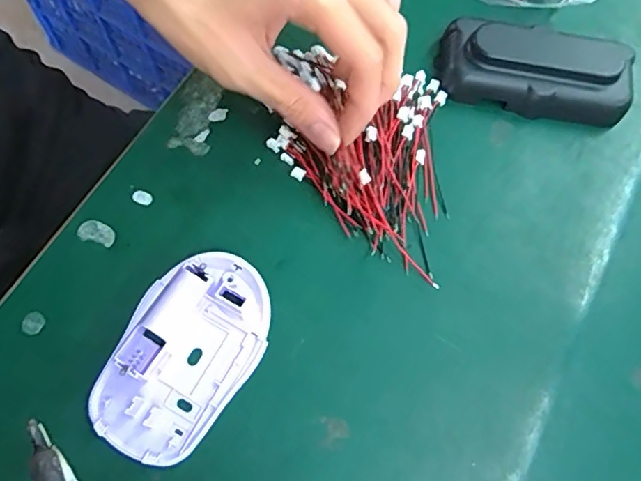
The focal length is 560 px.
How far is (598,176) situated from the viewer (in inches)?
12.28

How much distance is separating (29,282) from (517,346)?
0.24 m

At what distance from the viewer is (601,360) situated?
274 millimetres

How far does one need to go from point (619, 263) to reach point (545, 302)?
0.05 m

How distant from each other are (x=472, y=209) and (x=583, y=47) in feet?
0.37

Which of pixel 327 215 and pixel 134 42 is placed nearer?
pixel 327 215

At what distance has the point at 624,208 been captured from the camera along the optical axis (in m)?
0.30

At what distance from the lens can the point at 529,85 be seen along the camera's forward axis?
0.31 meters

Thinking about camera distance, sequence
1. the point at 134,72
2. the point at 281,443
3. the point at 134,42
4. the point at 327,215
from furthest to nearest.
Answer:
the point at 134,72 → the point at 134,42 → the point at 327,215 → the point at 281,443

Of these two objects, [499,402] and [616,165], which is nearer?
[499,402]

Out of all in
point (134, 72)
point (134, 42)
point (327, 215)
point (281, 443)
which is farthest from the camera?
point (134, 72)

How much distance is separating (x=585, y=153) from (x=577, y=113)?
2.3 cm

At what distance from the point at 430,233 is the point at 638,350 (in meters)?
0.12

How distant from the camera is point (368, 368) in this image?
0.27 metres

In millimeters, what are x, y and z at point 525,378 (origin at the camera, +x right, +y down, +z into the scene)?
(98, 66, 271)

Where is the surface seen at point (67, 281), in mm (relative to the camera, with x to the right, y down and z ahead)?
(-126, 20, 279)

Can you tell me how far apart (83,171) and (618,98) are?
351mm

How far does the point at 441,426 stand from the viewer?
0.26 m

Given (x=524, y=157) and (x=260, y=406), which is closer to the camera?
(x=260, y=406)

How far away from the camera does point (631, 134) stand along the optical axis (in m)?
0.32

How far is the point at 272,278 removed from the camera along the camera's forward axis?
28.2cm

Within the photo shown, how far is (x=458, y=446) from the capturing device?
260mm

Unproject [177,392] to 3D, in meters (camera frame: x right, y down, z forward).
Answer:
(-0.066, 0.070, 0.260)
